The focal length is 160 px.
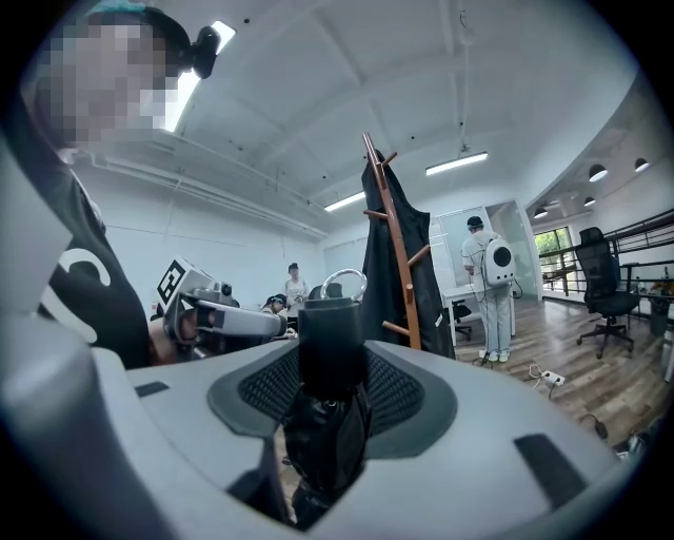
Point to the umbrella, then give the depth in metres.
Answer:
(328, 363), 0.087 metres

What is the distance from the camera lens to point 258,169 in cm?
280.1

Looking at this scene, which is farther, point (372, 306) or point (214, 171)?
point (214, 171)

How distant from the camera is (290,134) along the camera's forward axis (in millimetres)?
2231

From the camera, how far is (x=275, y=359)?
69mm

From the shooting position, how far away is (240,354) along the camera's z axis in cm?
6.5

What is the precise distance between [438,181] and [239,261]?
483.7 centimetres

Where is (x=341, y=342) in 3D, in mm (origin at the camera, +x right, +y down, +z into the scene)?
(3, 45, 88)

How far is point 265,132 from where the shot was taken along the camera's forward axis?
208.1 cm

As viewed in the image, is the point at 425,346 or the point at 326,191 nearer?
the point at 425,346

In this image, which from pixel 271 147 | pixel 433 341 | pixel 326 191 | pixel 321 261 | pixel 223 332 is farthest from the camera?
pixel 321 261

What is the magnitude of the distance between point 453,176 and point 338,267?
12.615 feet

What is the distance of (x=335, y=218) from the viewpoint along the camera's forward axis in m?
4.641

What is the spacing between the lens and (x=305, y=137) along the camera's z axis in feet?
7.710

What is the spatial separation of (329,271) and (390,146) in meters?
3.474

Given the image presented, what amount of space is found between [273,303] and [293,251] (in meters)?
2.197

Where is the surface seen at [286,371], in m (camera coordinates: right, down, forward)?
(-0.028, 0.060, 0.078)

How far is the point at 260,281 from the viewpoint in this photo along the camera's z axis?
119.44 inches
